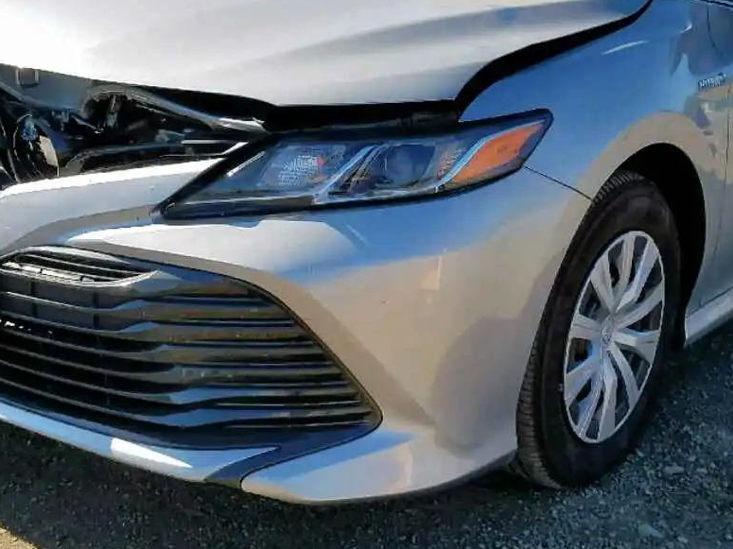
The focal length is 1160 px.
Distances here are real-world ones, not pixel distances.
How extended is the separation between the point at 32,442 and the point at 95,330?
78 centimetres

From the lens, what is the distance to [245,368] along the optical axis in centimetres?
210

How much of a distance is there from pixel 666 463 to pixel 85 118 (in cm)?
161

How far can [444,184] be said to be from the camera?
6.84ft

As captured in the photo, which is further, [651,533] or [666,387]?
[666,387]

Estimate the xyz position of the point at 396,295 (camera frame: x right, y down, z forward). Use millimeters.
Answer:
(52, 35, 2048)

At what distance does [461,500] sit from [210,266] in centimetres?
94

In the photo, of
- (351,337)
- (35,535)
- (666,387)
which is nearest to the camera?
(351,337)

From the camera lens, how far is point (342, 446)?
212 centimetres

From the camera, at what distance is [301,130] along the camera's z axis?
81.8 inches

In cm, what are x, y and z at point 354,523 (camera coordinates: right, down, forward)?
(-3, 53, 254)

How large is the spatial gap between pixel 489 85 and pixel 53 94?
863 mm

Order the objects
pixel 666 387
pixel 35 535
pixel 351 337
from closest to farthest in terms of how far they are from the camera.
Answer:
pixel 351 337 → pixel 35 535 → pixel 666 387

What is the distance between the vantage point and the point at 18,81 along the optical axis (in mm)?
2301

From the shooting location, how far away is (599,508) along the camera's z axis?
8.66 ft

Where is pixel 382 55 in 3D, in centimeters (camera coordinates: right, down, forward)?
(3, -42, 221)

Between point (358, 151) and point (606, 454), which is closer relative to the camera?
point (358, 151)

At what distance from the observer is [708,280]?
3.00 meters

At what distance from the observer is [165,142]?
215cm

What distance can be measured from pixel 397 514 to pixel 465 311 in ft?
2.14

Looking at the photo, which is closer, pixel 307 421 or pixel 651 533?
pixel 307 421

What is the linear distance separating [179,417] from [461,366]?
0.52 meters

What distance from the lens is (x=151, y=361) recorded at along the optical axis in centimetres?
211
